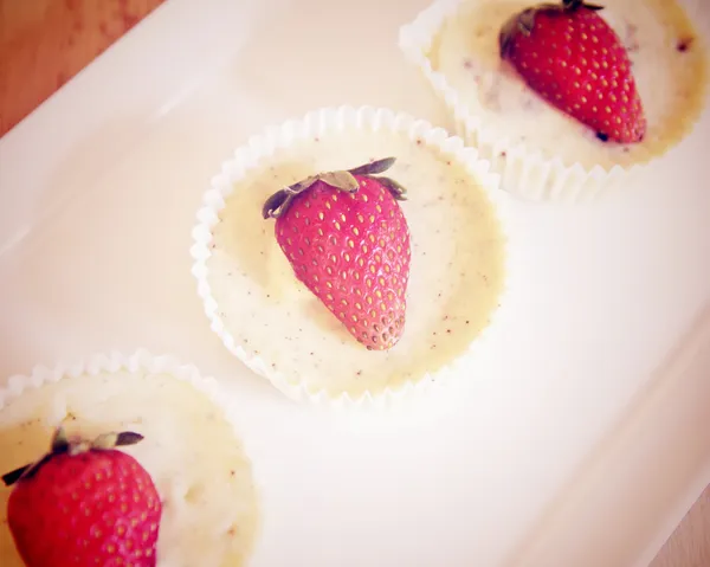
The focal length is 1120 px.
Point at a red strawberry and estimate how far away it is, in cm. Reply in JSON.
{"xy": [350, 247], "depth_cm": 23.4}
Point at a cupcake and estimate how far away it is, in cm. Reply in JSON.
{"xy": [353, 255], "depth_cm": 23.4}
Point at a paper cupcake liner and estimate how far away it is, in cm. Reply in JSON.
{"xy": [323, 128], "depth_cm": 26.5}
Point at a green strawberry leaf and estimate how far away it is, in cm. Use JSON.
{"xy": [374, 167], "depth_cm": 24.1}
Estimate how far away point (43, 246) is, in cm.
27.4
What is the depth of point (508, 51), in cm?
26.5
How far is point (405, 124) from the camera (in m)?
0.263
